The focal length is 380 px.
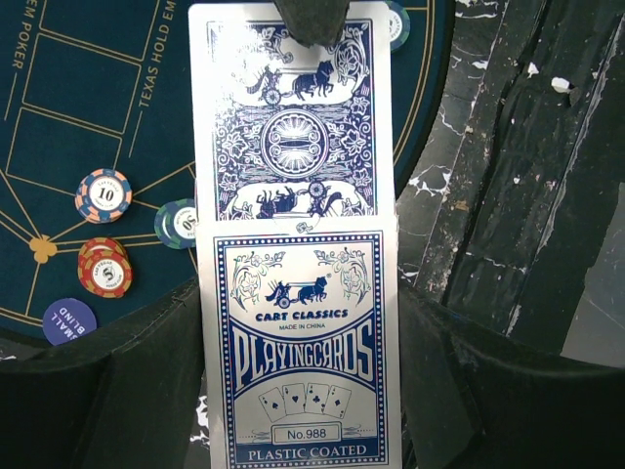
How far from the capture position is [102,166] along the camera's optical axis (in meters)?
0.328

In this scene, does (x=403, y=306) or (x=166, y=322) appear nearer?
(x=166, y=322)

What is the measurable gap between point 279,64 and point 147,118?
24.5 cm

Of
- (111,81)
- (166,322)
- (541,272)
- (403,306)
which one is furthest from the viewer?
(541,272)

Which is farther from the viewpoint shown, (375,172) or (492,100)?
(492,100)

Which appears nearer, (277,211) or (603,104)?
(277,211)

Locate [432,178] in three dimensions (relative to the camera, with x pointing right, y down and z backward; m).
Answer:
(0.113, -0.053, -0.340)

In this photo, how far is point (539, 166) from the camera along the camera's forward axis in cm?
34.4

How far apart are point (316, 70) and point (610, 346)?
0.406 meters

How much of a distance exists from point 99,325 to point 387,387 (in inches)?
14.58

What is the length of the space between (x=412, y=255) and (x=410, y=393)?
1.072 feet

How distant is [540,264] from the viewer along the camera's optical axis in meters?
0.350

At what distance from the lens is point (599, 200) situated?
0.345 metres

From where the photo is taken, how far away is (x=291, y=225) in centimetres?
12.2

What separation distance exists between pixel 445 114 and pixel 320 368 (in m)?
0.285

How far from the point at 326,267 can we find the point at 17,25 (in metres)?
0.363

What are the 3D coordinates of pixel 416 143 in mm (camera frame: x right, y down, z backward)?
(97, -82, -332)

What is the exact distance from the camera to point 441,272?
14.12 inches

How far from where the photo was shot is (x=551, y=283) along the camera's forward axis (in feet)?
1.156

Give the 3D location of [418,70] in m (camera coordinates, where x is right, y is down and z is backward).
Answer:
(0.097, -0.143, -0.326)

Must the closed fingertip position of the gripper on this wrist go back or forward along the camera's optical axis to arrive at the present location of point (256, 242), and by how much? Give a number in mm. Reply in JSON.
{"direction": "back", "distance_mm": 28}

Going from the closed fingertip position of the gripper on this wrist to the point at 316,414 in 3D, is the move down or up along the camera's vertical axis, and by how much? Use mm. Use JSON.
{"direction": "down", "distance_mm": 40}

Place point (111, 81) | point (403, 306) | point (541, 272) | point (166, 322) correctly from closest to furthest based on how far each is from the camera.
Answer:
1. point (166, 322)
2. point (403, 306)
3. point (111, 81)
4. point (541, 272)

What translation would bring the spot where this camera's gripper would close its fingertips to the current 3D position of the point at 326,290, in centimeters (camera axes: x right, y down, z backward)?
(0.9, -0.1, 2.7)

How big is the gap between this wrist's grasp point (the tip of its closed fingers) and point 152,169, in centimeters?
23.5

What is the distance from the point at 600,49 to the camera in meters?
0.333

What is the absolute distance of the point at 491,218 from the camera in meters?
0.350
